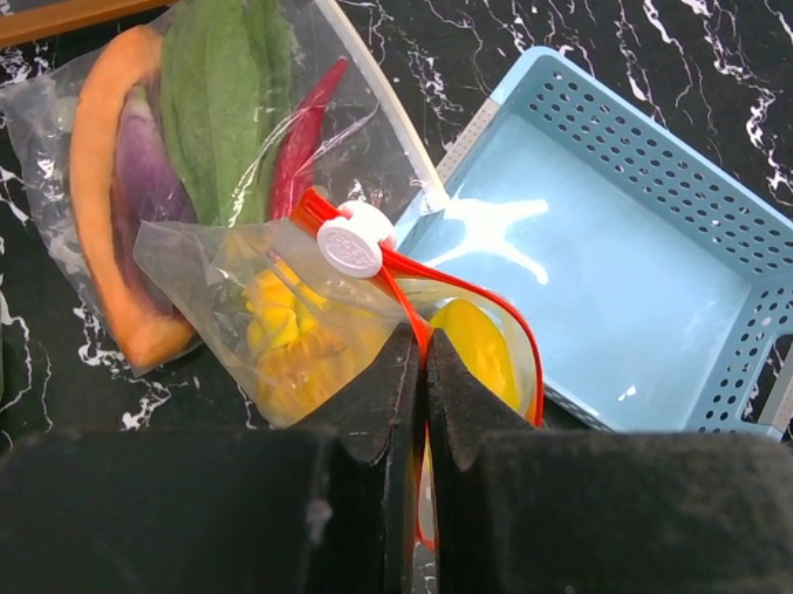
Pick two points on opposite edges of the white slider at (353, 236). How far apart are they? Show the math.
Physical size ≈ 1.4 cm
Edges: (335, 219), (382, 262)
Size in the image = √((382 − 335)² + (262 − 219)²) = 64 px
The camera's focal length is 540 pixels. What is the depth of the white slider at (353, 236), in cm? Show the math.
Distance = focal length × physical size ÷ size in the image = 540 × 1.4 ÷ 64 = 11.8 cm
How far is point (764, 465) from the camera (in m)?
0.03
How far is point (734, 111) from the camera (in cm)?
51.5
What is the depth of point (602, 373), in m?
0.43
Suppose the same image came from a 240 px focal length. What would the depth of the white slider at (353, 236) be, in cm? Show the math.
Distance = focal length × physical size ÷ size in the image = 240 × 1.4 ÷ 64 = 5.2 cm
